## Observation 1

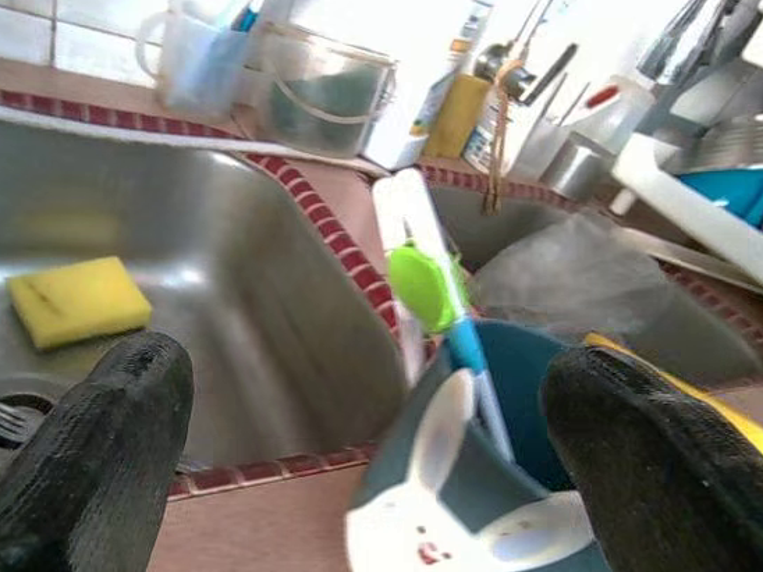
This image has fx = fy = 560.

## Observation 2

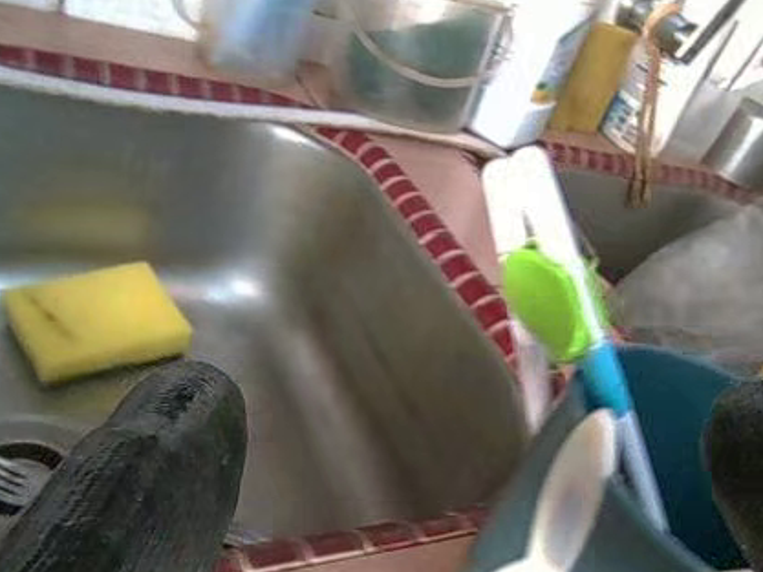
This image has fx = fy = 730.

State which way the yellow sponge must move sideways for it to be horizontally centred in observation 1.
right
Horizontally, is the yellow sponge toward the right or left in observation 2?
left
